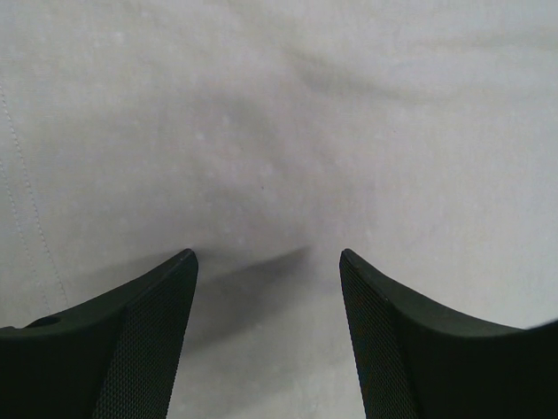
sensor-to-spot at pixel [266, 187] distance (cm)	16
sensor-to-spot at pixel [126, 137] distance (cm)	14
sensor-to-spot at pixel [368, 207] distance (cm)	17
